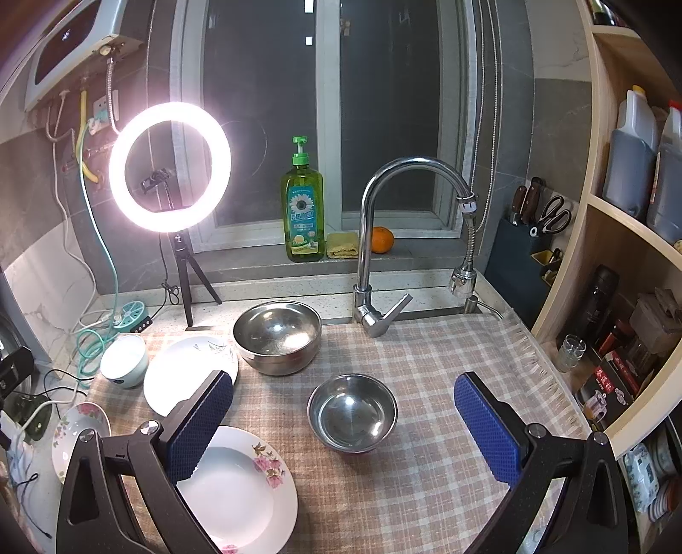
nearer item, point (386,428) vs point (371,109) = point (386,428)
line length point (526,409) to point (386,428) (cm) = 26.2
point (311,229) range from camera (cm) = 56.3
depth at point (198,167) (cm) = 54.5
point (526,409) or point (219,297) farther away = point (219,297)
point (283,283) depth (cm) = 62.7
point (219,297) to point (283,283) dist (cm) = 17.4
